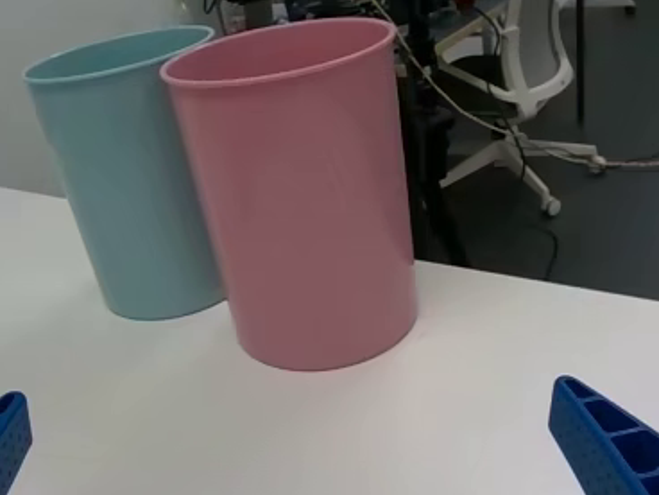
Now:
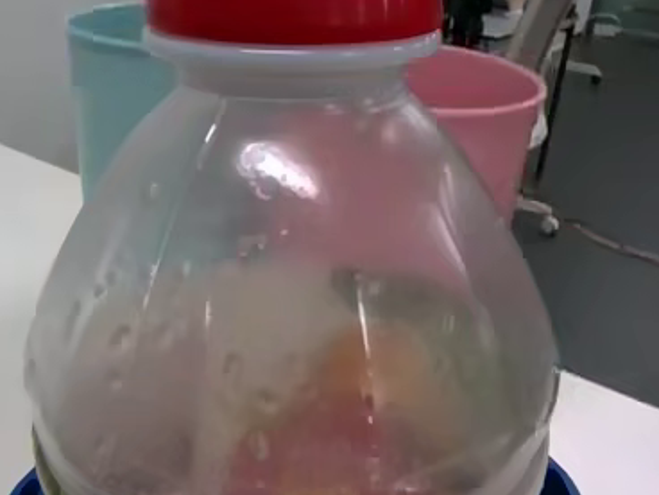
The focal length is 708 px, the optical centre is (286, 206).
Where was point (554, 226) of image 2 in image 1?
[601, 165]
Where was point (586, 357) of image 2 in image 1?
[650, 285]
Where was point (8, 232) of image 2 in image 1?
[34, 260]
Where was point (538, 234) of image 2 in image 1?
[584, 176]
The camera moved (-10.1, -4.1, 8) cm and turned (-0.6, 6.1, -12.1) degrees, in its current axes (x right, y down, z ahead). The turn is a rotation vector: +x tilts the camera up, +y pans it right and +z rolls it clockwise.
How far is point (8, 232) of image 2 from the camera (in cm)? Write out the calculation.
Match in image 1: (34, 260)
Lens distortion: small
With the camera's turn undone = (34, 260) rotated by (0.6, -6.1, 12.1) degrees = (-59, 190)
Disparity in x = -59 - 8 = -67 px
Pixels from centre = -59 - 286 = -345 px
Depth = (focal length * move right - pixels from centre * move ahead) / disparity = (708 * (-10.1) - (-345) * 8) / (-67) = (-7150.8 - (-2760)) / (-67) = -4390.8 / (-67) = 65.5 cm
